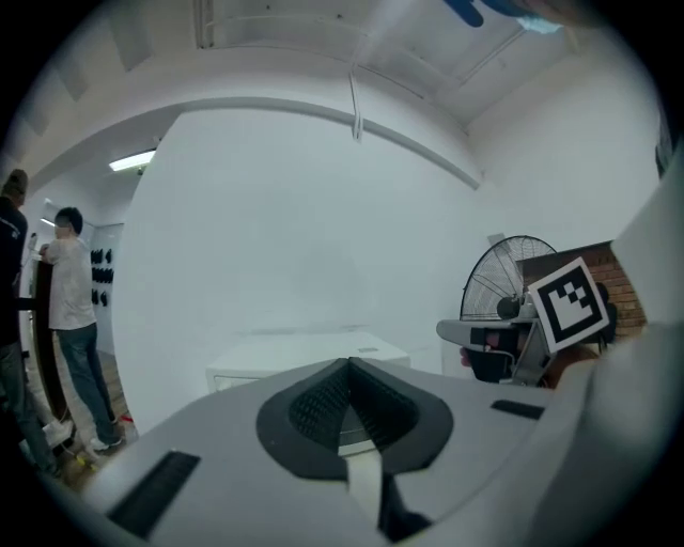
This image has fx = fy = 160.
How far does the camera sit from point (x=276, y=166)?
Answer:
I'd say 563mm.
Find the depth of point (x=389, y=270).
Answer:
It's 679mm away.
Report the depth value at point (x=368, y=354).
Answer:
It's 345mm away.
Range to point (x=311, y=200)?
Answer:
Roughly 598mm from the viewpoint.
